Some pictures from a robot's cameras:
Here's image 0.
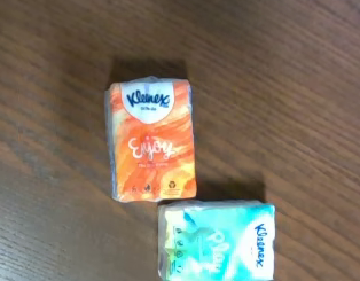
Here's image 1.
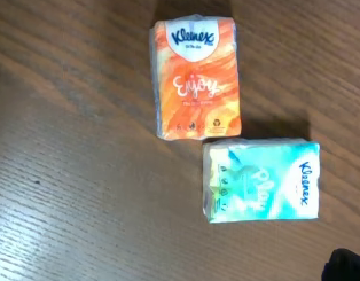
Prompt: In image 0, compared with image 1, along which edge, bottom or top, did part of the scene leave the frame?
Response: bottom

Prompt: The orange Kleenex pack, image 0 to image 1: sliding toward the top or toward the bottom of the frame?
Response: toward the top

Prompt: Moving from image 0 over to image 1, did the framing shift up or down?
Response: down

